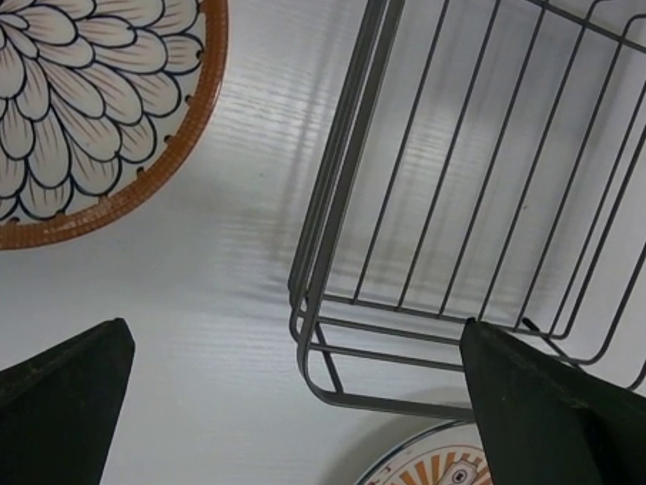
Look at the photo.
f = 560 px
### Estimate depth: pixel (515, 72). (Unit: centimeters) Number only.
35

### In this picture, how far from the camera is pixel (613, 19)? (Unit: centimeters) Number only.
36

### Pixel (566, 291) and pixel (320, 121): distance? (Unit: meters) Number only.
0.22

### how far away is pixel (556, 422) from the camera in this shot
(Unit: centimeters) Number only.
9

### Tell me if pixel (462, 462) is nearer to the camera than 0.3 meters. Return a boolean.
False

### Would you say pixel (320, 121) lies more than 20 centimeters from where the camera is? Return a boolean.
True

